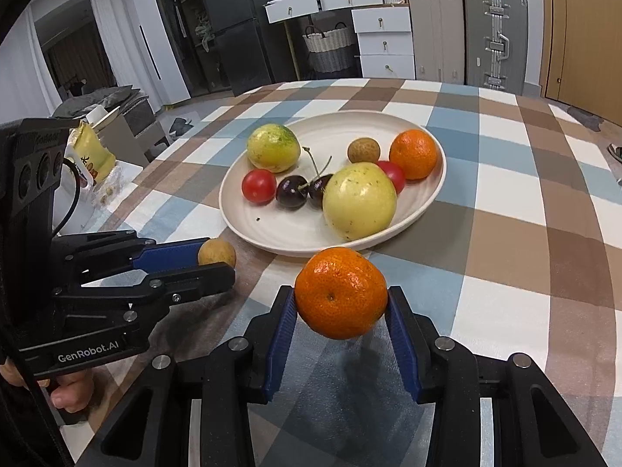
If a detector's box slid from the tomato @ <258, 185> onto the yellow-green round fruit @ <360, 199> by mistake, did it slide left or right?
right
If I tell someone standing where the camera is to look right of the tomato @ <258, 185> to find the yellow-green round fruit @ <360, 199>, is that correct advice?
yes
